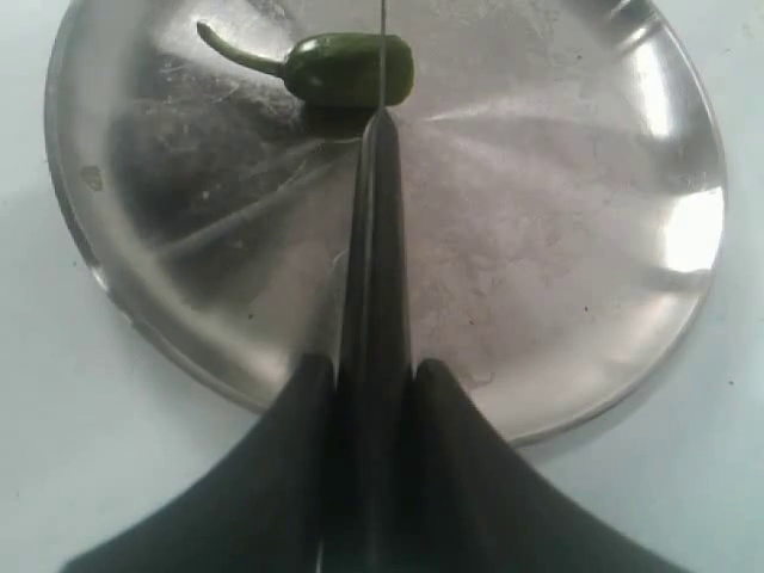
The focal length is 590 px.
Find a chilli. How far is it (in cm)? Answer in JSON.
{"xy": [346, 69], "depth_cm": 21.1}
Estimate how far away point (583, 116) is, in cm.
25.4
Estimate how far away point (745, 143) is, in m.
0.269
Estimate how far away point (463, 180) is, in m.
0.232
